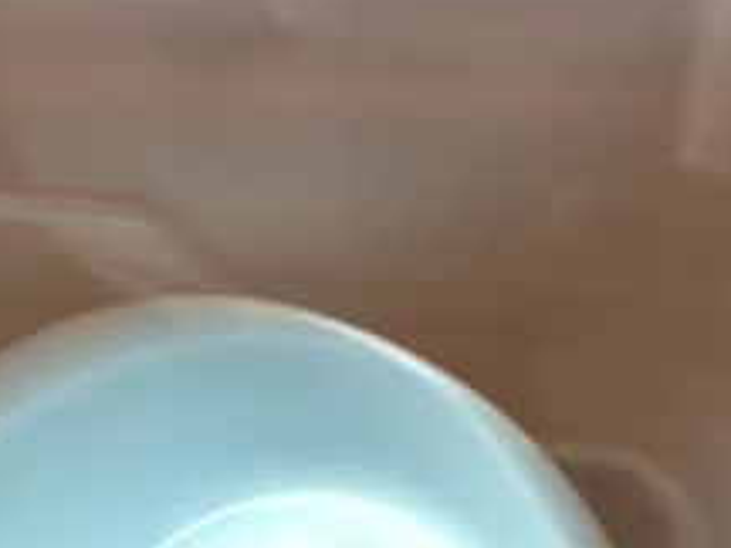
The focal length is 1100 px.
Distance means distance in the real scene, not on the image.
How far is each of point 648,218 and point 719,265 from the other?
19 mm

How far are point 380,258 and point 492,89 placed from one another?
5.0cm

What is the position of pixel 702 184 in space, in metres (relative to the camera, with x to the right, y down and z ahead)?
(0.077, -0.020, 0.245)

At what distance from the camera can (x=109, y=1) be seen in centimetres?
28.8

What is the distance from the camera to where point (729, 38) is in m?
0.259

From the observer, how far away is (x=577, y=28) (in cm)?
26.6

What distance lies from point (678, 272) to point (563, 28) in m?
0.068

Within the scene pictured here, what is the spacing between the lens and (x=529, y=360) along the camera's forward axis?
0.234 meters

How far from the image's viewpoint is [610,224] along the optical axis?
0.802 ft

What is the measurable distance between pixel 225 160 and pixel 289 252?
0.094 ft

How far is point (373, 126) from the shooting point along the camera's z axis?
0.263m

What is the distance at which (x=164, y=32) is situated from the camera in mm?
282

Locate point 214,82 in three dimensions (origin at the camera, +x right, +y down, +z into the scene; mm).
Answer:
(-34, -44, 274)

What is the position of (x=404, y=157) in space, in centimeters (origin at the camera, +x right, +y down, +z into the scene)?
(1.0, -2.6, 25.9)

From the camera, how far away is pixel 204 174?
0.265 meters

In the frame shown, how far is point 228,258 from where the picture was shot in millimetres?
255

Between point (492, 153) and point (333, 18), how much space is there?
0.176 ft
